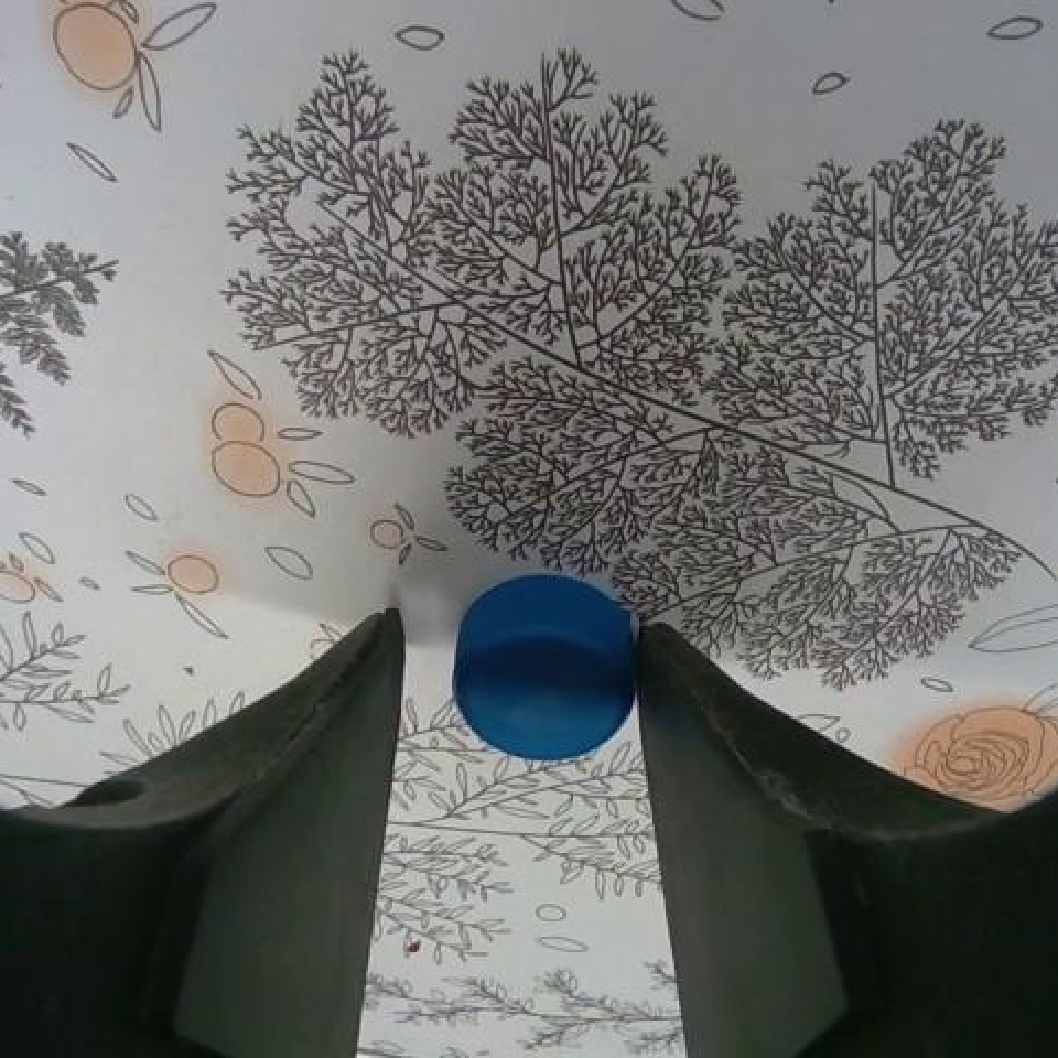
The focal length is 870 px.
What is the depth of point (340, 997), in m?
0.101
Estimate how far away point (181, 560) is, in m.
0.147
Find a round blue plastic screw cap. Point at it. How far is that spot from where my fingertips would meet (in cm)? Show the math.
Where the fingertips would meet: pixel (518, 637), depth ≈ 14.9 cm
Round blue plastic screw cap: pixel (541, 677), depth ≈ 14.0 cm
Ahead = object depth - fingertip depth = 14.0 - 14.9 = -0.9 cm
Right of the fingertips ≈ 0.4 cm
Down from the fingertips ≈ 0.5 cm
Straight-line distance = √(ahead² + right² + down²) = √((-0.9)² + 0.4² + 0.5²) = 1.1 cm
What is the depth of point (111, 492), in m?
0.141
